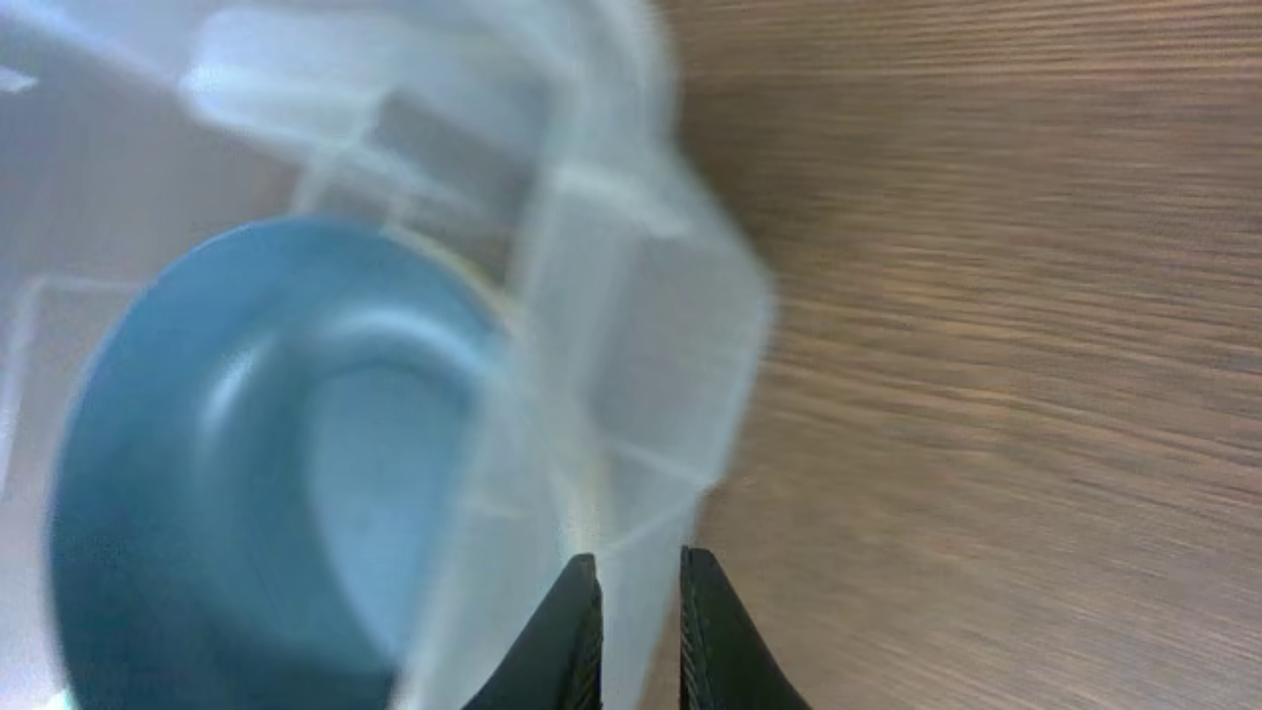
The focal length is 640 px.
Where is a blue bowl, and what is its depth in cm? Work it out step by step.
Location: (265, 444)
Edges: (69, 423), (440, 531)
Apparent span = sqrt((440 - 69)^2 + (531 - 423)^2) = 386 px
Physical span ≈ 14.6 cm
Depth = focal length * physical span / apparent span = 640 * 14.6 / 386 = 24.2 cm
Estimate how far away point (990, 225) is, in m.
0.18
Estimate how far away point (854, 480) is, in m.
0.19
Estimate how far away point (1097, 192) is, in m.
0.17
